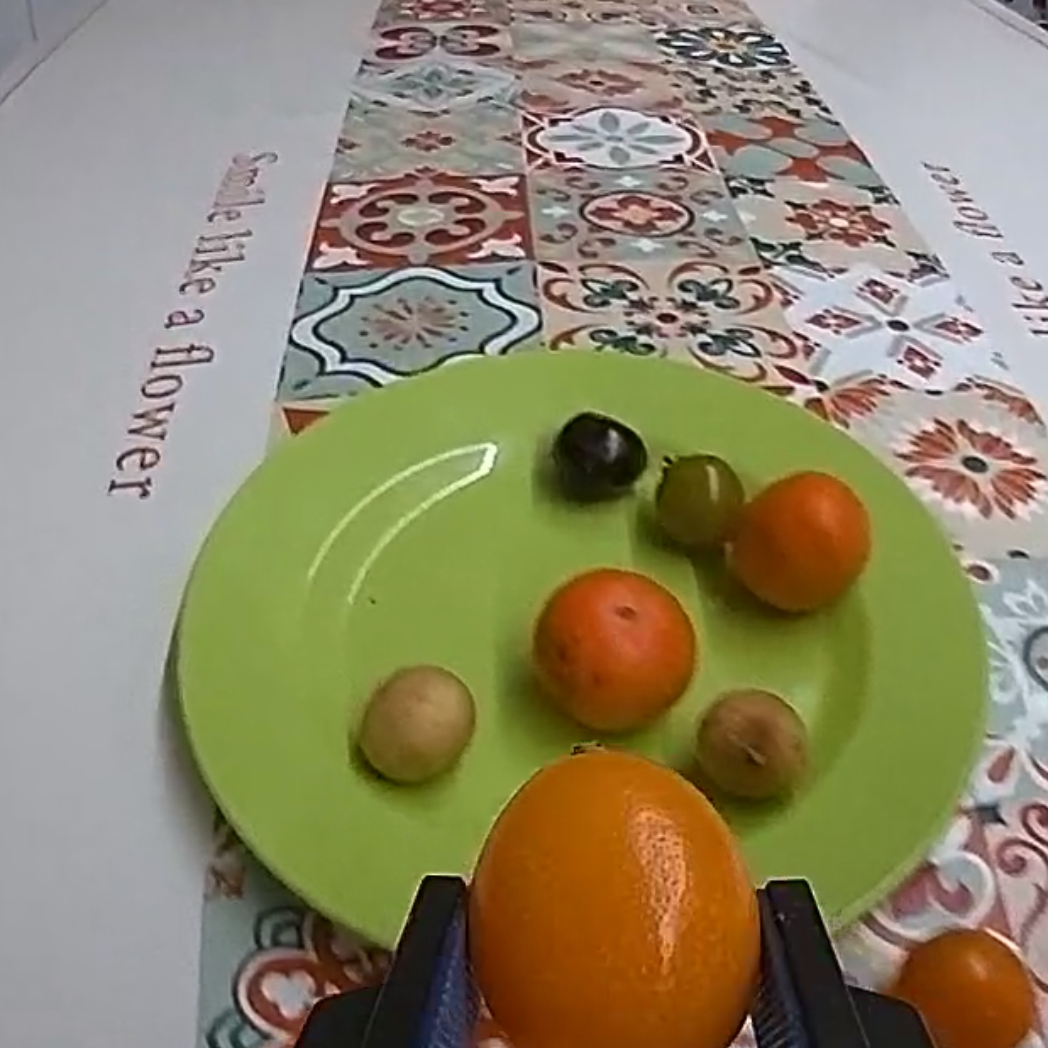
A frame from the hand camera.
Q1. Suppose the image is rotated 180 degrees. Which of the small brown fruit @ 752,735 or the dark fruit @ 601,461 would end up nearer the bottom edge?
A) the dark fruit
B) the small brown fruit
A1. A

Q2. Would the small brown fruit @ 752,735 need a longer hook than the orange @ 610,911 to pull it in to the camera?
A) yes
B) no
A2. A

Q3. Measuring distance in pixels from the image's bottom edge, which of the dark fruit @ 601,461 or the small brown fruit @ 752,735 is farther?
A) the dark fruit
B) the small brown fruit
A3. A

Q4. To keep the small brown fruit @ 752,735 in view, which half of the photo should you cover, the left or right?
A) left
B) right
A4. A

